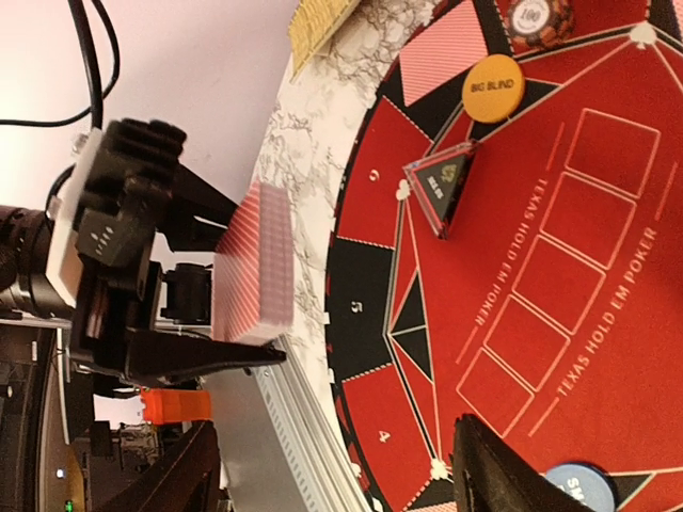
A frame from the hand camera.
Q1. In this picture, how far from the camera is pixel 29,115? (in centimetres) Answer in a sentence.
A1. The distance from the camera to pixel 29,115 is 43.4 cm.

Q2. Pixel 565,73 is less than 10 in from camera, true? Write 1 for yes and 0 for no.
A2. 1

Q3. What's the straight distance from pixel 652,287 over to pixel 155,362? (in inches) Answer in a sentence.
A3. Pixel 652,287 and pixel 155,362 are 8.7 in apart.

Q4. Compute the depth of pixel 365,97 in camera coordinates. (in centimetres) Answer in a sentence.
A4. From the viewpoint of this photo, pixel 365,97 is 34.3 cm away.

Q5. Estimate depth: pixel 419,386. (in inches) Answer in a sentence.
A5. Along the camera's viewing axis, pixel 419,386 is 9.7 in out.

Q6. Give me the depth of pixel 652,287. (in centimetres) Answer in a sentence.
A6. Pixel 652,287 appears at a camera distance of 12.2 cm.

